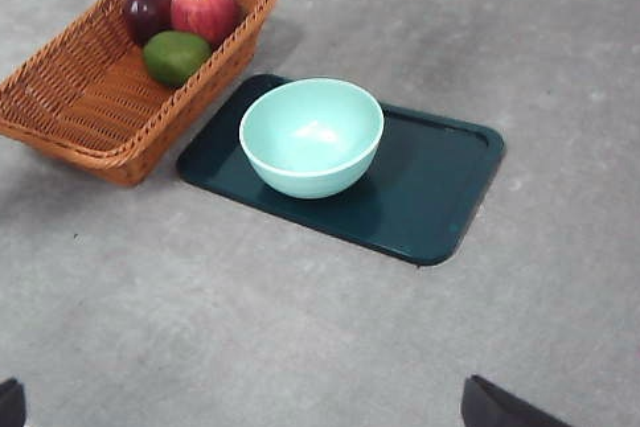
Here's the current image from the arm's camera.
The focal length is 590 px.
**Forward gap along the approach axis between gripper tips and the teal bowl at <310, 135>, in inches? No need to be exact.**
Approximately 17 inches

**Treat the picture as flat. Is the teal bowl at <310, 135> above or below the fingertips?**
Above

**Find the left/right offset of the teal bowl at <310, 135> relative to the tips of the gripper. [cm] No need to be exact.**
6 centimeters to the right

